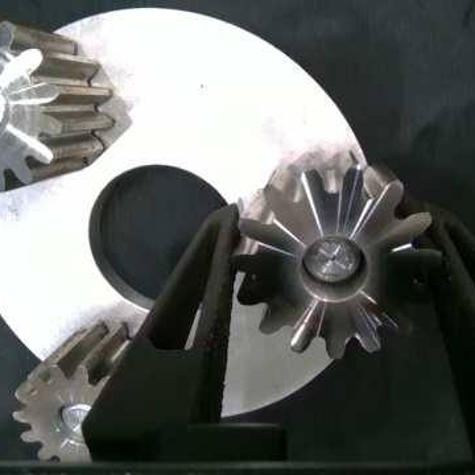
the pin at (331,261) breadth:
0.5 inches
